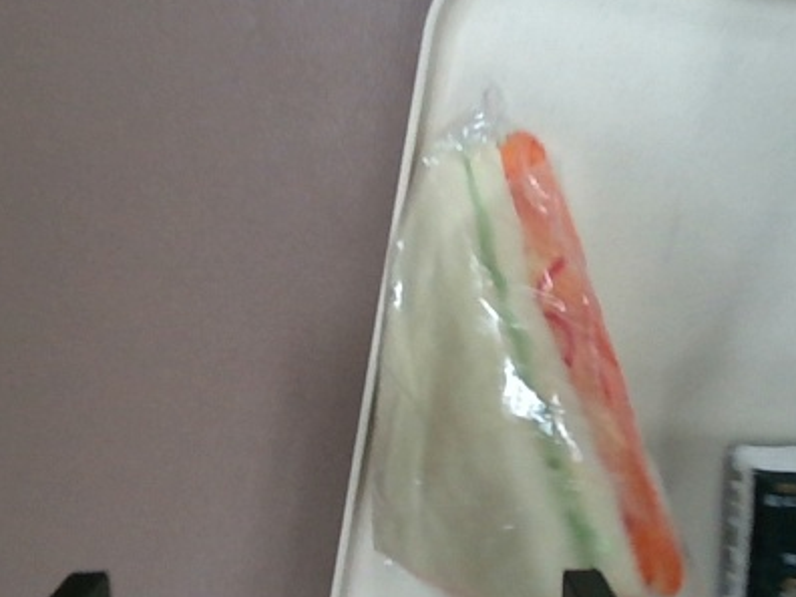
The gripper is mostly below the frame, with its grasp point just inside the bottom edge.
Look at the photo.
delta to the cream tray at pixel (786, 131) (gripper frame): right by 13.3 cm, up by 9.8 cm and forward by 10.1 cm
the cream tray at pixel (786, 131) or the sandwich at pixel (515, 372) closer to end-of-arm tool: sandwich
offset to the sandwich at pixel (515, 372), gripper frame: right by 4.7 cm, up by 2.4 cm and forward by 8.7 cm
